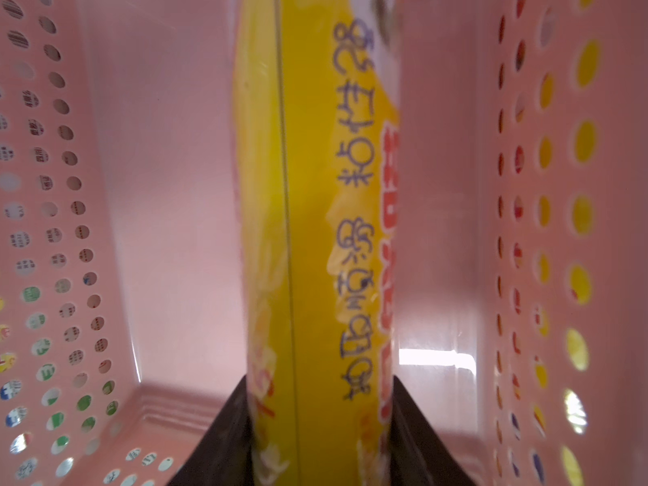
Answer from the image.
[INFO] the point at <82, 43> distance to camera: 7.0 inches.
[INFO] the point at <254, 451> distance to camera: 2.9 inches.
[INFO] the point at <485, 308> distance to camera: 5.3 inches.
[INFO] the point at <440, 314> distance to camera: 5.7 inches.
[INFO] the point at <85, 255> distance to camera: 7.2 inches.
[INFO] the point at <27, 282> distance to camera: 5.9 inches.
